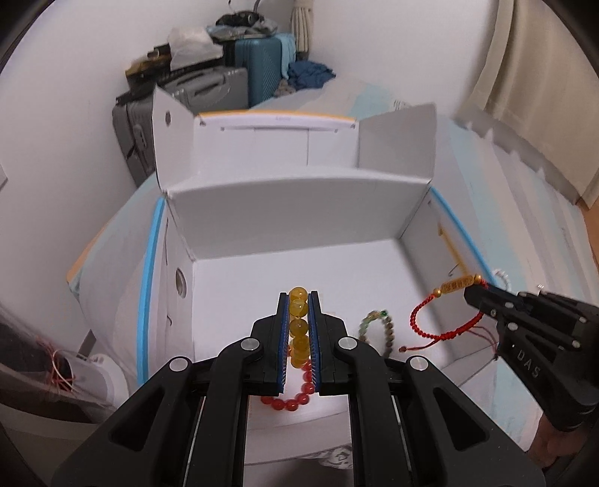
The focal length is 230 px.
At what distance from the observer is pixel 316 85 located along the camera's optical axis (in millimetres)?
864

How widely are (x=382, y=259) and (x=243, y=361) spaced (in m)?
0.304

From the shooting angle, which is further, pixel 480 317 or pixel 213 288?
pixel 213 288

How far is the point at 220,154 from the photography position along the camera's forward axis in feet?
1.320

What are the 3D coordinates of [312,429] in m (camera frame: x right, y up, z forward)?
(0.016, -0.199, 0.192)

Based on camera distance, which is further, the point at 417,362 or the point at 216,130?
the point at 216,130

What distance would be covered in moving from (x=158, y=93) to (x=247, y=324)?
284mm

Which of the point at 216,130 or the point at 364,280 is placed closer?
the point at 364,280

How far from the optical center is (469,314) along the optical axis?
0.220 meters

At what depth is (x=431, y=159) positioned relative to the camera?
266mm

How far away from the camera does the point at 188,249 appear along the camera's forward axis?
0.274 meters

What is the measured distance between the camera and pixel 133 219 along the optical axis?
0.342 meters

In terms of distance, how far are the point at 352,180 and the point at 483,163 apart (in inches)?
34.17

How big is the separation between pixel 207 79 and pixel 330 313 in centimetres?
72.6

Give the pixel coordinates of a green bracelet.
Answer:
(377, 332)

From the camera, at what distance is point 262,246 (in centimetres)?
30.5

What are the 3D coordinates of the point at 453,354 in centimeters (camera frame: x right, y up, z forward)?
(21.7, -15.1, 24.1)

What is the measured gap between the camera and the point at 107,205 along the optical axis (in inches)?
23.55
